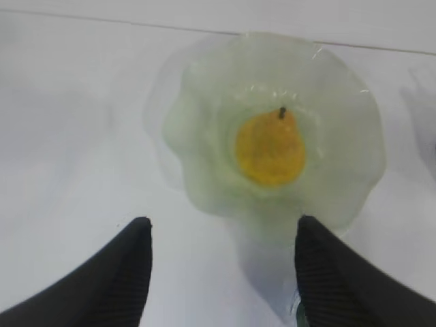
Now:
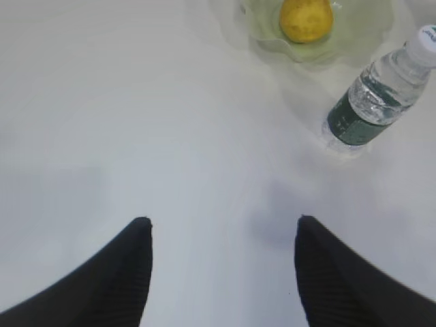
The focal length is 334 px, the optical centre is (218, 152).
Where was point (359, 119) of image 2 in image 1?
out of view
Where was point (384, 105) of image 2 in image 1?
out of view
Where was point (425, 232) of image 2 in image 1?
out of view
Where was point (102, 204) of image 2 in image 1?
out of view
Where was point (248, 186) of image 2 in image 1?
out of view
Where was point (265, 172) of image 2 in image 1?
out of view
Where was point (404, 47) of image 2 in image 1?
out of view
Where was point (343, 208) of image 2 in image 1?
out of view
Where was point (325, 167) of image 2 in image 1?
out of view
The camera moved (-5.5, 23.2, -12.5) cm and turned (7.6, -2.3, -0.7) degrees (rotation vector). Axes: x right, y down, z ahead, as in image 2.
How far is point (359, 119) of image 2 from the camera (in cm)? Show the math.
Same point in image 1: out of view, so can't triangulate
Depth ≈ 34.5 cm
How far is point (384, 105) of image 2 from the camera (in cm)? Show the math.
Same point in image 1: out of view, so can't triangulate
Depth ≈ 32.3 cm
